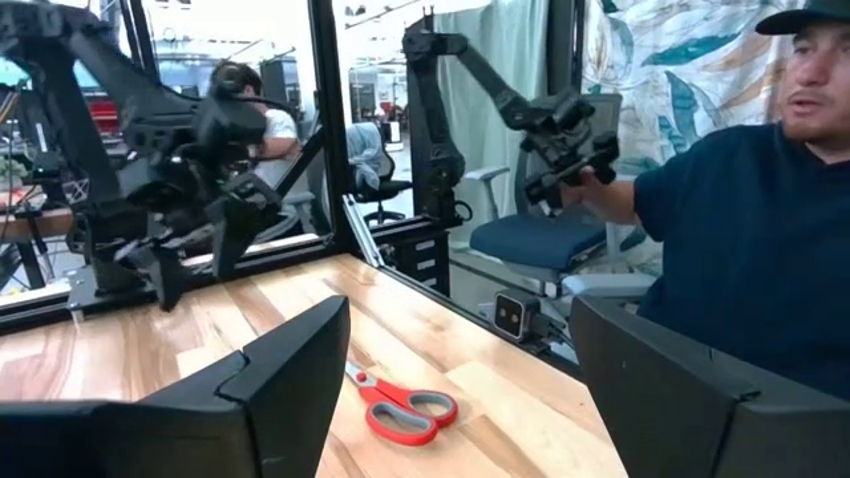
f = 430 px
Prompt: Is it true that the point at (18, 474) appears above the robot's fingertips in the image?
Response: No.

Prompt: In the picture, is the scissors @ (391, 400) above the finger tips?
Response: No.

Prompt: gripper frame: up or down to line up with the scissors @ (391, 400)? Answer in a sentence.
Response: In the gripper frame, the vertical direction toward the scissors @ (391, 400) is down.

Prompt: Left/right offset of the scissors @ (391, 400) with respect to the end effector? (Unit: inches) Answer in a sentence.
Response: The TCP must translate sideways to align with the scissors @ (391, 400), by 1.7 inches left.

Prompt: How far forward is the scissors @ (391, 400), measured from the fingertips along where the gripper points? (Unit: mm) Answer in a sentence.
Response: In the pointing direction, the distance still to close between the jaws and the scissors @ (391, 400) is 221 millimeters.

